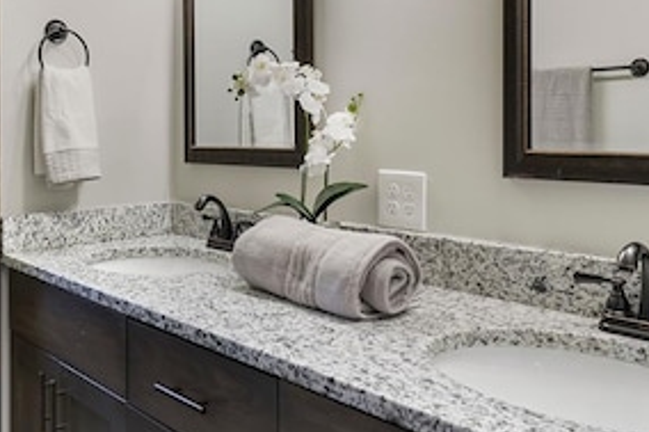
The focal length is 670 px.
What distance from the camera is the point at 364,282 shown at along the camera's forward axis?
47.2 inches

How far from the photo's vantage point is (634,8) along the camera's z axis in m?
1.20

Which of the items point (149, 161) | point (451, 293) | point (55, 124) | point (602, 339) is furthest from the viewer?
point (149, 161)

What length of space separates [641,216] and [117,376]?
100 centimetres

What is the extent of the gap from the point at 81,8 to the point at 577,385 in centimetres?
157

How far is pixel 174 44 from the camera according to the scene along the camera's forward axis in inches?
82.3

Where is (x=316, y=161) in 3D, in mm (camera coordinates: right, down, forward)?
(-24, -126, 1508)

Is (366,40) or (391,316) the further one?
(366,40)

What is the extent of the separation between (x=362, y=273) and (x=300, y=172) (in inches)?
24.7

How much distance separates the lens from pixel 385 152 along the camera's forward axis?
1.58 meters

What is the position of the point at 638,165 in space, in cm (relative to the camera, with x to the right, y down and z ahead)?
(52, -9, 121)

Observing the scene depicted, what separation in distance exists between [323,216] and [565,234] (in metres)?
0.56

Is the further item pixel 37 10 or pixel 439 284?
pixel 37 10

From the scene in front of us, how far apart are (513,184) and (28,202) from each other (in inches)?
49.5

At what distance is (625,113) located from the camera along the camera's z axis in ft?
4.03

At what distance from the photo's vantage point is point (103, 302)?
1.35 meters

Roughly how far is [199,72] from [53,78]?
46 centimetres

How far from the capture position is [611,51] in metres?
1.23

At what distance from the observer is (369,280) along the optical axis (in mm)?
1202

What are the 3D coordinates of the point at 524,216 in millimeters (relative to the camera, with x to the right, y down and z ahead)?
(375, -8, 1370)

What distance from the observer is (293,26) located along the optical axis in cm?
172

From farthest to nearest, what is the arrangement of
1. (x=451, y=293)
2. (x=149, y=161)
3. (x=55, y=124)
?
1. (x=149, y=161)
2. (x=55, y=124)
3. (x=451, y=293)

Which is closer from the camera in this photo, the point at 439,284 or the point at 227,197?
the point at 439,284
